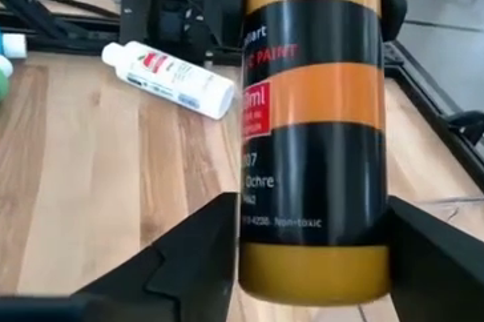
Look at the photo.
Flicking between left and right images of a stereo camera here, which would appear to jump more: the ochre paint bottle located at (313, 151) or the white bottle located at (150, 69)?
The ochre paint bottle
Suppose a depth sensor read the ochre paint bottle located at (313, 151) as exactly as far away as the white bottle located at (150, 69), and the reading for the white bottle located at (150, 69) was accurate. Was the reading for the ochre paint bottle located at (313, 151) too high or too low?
Too high
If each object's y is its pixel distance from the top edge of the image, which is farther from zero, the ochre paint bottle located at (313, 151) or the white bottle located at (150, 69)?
The ochre paint bottle
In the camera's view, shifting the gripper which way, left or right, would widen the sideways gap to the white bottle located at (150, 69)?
Right
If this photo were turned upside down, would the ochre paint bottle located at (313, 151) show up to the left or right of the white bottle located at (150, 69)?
Left
